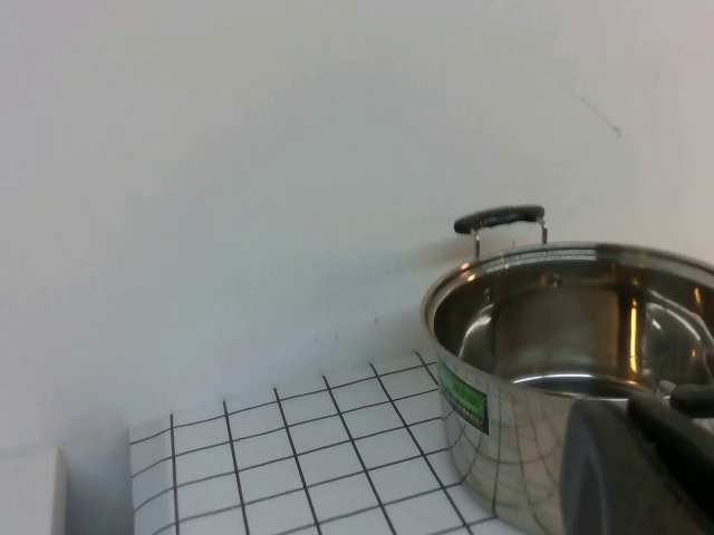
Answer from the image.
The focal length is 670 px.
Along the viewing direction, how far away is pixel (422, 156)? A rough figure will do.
24 inches

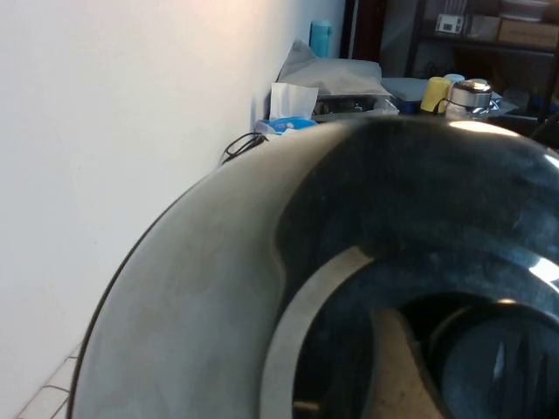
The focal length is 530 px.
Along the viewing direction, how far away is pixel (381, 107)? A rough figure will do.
82 inches

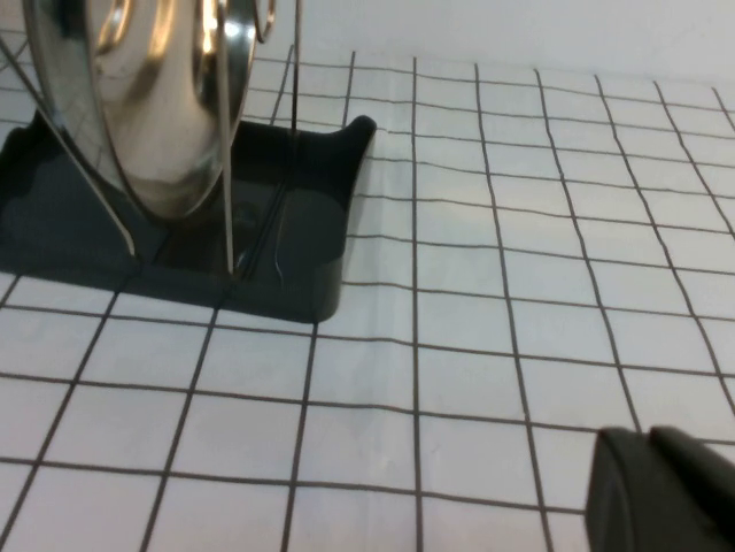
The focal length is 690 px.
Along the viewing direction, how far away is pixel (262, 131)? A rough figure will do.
17 inches

